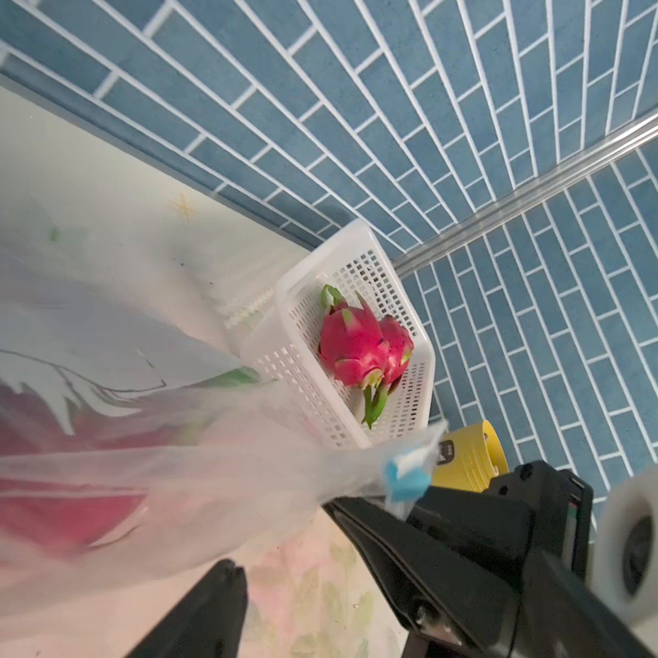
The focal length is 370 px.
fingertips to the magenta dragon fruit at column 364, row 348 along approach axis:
0.36 m
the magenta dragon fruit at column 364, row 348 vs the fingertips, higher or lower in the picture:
higher
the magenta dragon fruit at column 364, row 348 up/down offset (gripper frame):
down by 0.12 m
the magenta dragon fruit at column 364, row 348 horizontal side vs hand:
left
